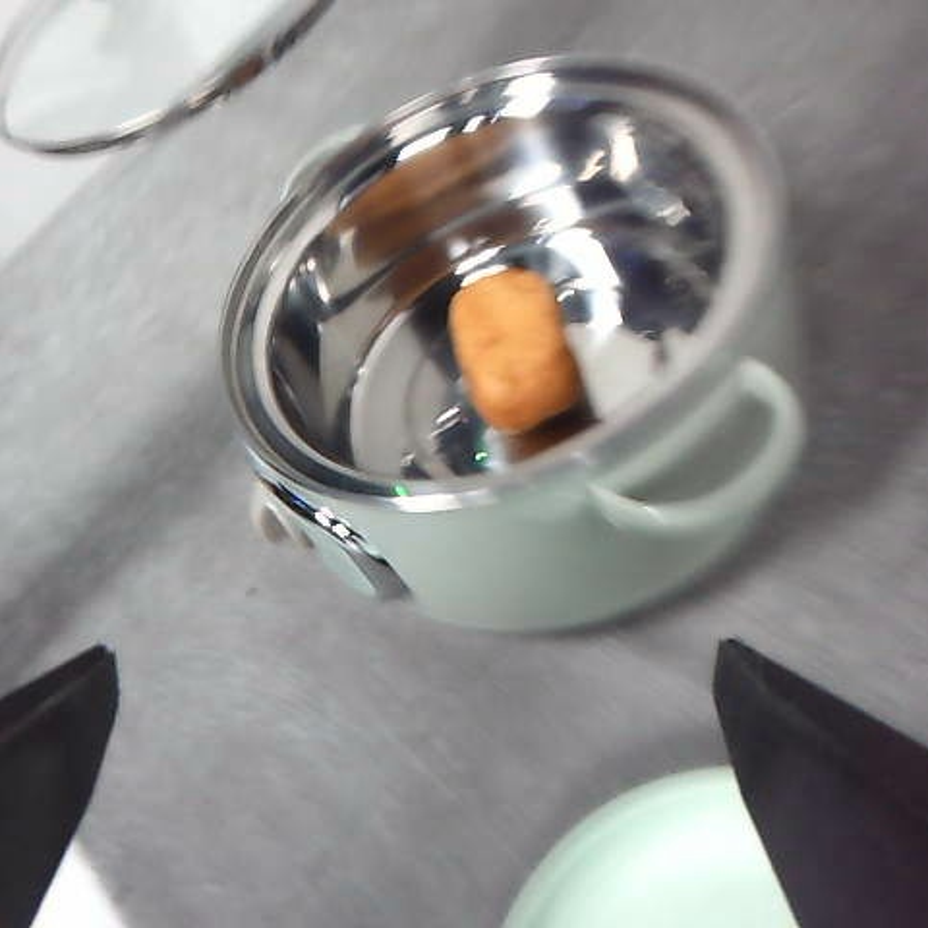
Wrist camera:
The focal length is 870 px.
- how wide would u say the orange-brown potato near (x=519, y=366) is
Report lengths in mm.
= 46
- Check the length of the orange-brown potato near (x=519, y=366). Report lengths in mm.
= 71
- camera to the green plate near (x=667, y=855) distance pls
Report lengths in mm.
= 326
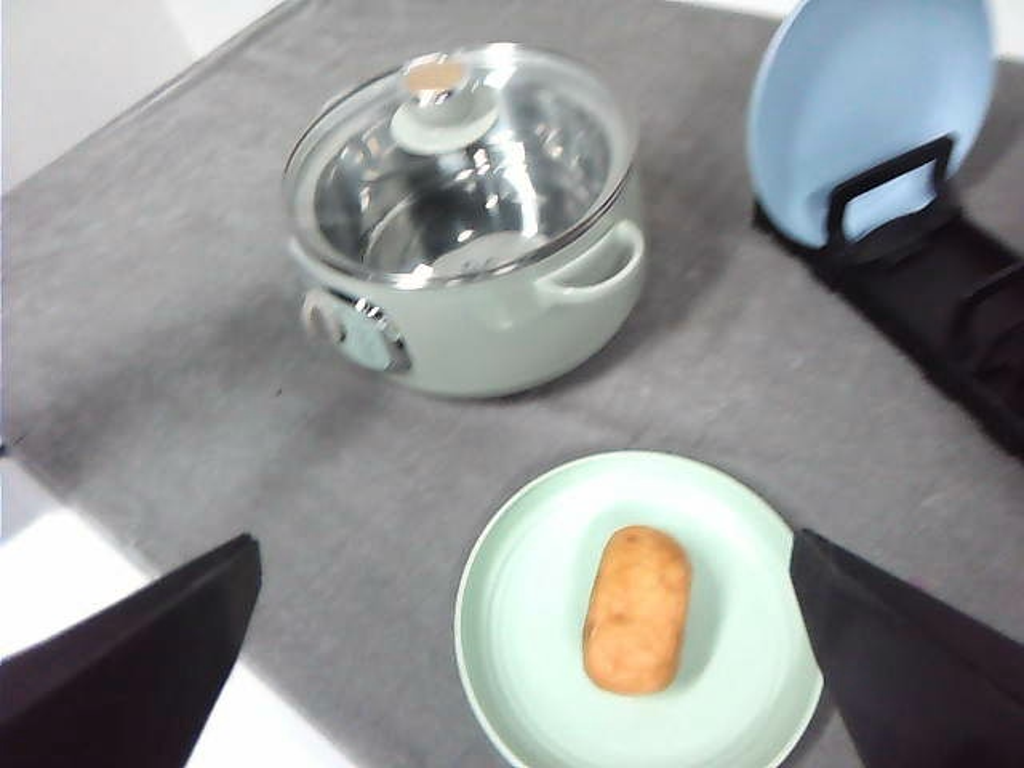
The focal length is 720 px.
- Check the length of the potato near (x=634, y=624). Report lengths in mm.
= 87
- camera to the green plate near (x=741, y=700) distance pls
Report lengths in mm.
= 381
